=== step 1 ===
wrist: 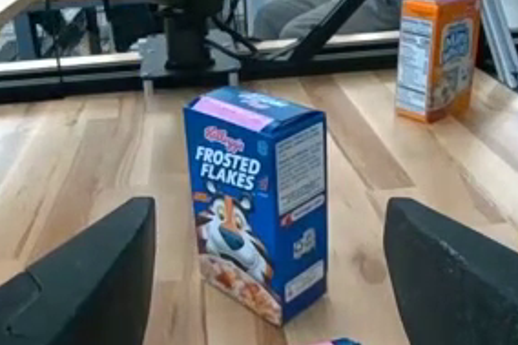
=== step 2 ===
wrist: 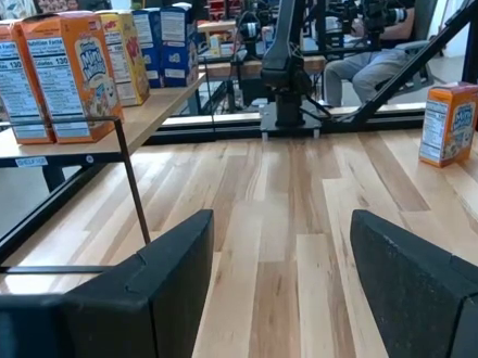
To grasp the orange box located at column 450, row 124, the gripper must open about 8.3 cm.
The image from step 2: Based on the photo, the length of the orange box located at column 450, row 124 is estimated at 13.0 cm.
